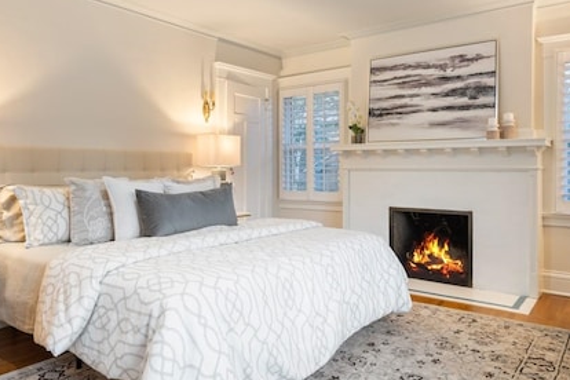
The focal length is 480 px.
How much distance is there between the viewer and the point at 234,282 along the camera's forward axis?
205 centimetres

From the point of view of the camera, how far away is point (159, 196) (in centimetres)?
302

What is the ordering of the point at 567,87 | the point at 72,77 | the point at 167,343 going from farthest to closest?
the point at 567,87 > the point at 72,77 > the point at 167,343

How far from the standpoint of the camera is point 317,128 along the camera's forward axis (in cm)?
556

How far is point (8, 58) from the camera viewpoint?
3.14 meters

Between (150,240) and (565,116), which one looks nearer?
(150,240)

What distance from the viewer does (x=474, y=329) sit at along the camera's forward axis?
337 centimetres

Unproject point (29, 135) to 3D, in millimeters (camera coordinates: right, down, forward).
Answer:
(-1832, -389, 3285)

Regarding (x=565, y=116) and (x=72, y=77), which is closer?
(x=72, y=77)

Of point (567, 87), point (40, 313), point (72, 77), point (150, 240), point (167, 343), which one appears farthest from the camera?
point (567, 87)

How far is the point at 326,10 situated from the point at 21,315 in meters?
3.41

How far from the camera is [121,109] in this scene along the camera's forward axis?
156 inches

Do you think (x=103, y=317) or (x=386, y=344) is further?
(x=386, y=344)

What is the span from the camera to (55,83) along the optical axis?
11.3 feet

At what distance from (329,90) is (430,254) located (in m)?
2.05

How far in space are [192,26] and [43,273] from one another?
2955mm

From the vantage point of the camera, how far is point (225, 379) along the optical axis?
1.81 meters

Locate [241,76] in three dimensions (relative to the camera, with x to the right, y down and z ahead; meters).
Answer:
(-0.48, -1.25, 5.24)

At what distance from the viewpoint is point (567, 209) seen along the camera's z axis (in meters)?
4.30

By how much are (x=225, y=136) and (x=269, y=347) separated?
2700mm

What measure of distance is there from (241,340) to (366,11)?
3378mm

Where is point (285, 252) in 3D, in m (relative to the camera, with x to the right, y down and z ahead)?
(0.00, 0.32, 2.54)

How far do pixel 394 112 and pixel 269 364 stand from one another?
3.31 meters
